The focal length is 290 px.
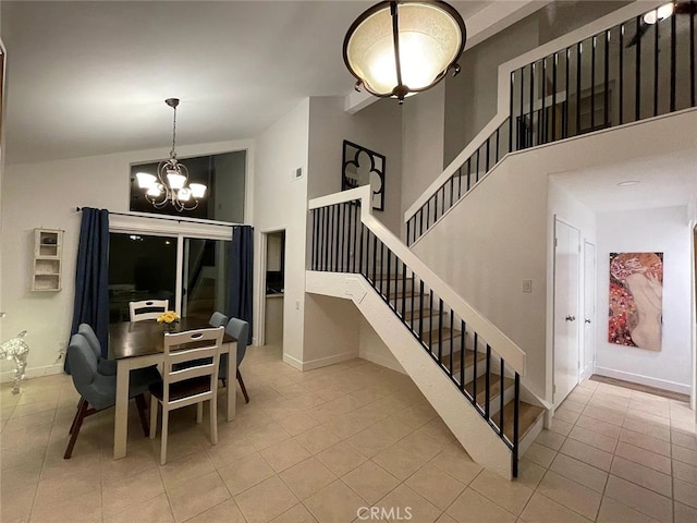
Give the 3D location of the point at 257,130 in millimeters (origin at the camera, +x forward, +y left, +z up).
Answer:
(5035, 1555, 2245)

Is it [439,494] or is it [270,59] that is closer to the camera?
[439,494]

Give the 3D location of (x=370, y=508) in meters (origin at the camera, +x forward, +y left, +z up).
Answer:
(1.85, -0.14, -1.55)

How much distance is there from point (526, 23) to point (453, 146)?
1.84 m

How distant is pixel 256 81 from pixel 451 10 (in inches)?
110

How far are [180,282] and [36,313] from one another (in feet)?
5.49

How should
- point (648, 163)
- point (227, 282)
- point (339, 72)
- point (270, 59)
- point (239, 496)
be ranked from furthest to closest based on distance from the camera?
1. point (227, 282)
2. point (339, 72)
3. point (270, 59)
4. point (648, 163)
5. point (239, 496)

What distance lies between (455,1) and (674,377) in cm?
521

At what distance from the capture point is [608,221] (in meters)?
4.30

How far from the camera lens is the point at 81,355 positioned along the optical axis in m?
2.18

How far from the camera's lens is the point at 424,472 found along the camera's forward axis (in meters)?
2.17

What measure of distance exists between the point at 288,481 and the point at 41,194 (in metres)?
4.58

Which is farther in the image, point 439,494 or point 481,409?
point 481,409

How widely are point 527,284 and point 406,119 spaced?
3.84 meters

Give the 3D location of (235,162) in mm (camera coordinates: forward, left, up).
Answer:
(5578, 2136, 1868)

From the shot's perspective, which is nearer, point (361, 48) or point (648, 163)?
point (361, 48)

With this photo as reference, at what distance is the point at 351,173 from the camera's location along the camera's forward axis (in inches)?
184

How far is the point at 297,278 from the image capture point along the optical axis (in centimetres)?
432

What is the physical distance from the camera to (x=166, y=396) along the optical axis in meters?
2.24

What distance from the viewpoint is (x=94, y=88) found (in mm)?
2521

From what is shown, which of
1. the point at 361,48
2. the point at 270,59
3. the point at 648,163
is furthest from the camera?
the point at 270,59

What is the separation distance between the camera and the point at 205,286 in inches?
207

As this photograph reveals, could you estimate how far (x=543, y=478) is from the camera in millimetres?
2131
